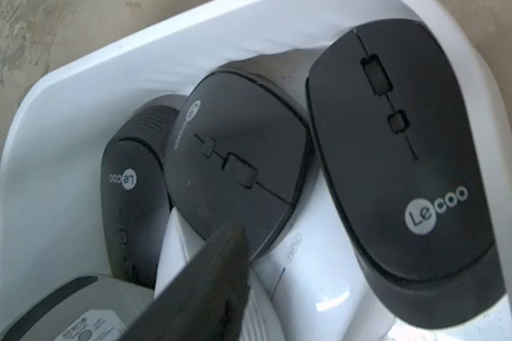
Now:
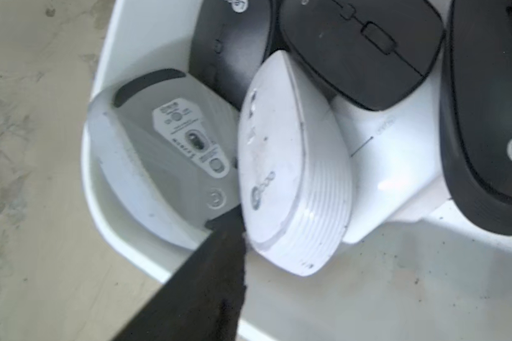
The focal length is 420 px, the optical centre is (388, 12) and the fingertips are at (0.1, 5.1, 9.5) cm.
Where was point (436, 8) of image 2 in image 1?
[292, 103]
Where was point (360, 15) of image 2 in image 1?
[219, 148]
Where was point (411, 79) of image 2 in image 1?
[279, 207]
